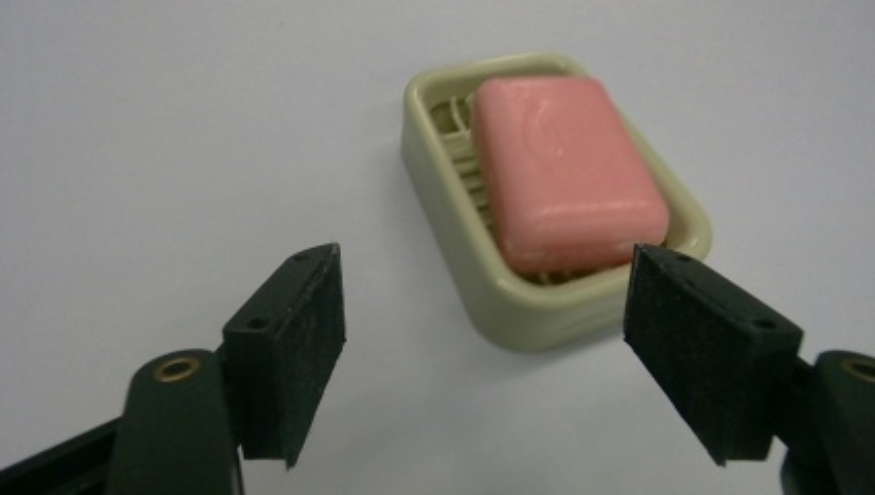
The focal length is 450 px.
In reality, the pink soap at pixel (578,207) is 0.053 metres wide.
The soap dish at pixel (533,312) is at a depth of 0.140 metres.
